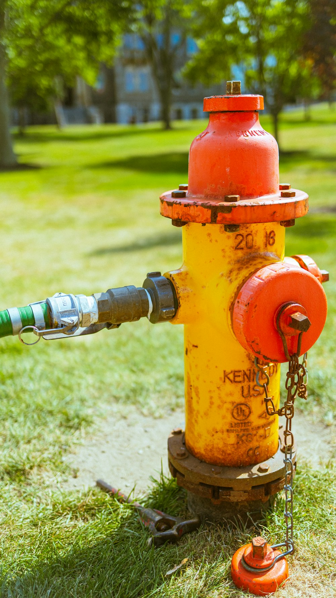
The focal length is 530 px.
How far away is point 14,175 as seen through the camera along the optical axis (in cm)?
1388

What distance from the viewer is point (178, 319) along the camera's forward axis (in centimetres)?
181

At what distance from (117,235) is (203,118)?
1470 inches

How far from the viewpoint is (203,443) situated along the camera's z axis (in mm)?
1918

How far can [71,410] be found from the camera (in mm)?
2830

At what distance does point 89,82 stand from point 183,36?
8.09m

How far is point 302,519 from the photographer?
1.93 metres

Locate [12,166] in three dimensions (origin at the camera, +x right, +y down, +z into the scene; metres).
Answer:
(-4.49, -3.82, 15.30)

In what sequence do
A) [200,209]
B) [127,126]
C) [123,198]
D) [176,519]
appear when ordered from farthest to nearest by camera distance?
[127,126], [123,198], [176,519], [200,209]

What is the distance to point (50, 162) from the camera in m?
16.7

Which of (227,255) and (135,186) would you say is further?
(135,186)

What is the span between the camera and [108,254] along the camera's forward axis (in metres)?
6.26

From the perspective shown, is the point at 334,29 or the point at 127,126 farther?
the point at 127,126

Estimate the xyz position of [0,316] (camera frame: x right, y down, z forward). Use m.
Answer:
(-0.51, 0.05, 1.63)

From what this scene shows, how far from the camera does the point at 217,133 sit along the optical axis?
1.68 metres

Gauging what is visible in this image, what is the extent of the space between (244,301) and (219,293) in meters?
0.17

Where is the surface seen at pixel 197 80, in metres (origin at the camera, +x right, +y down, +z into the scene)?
(1.05, -7.87, 19.08)

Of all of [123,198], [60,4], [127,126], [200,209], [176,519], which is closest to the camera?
[200,209]

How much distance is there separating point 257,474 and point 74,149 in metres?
20.1

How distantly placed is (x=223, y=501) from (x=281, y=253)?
0.90 m

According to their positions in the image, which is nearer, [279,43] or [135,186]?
[135,186]

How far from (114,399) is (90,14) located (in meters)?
13.0

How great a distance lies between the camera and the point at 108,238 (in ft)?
23.9
